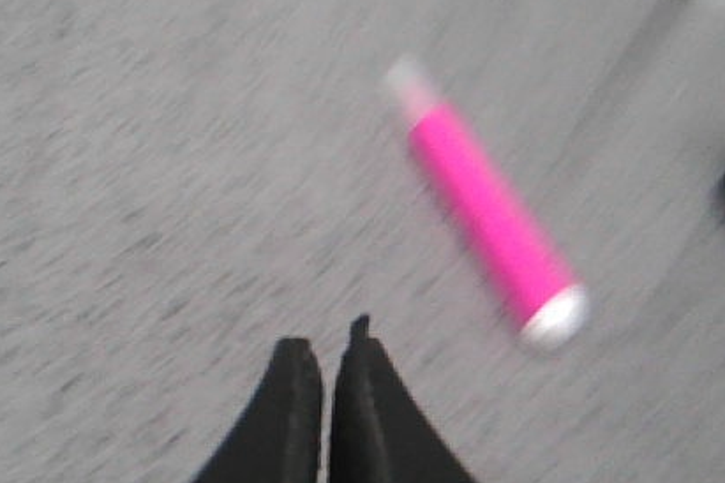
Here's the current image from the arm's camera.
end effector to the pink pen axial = 110mm
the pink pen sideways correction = Right by 58mm
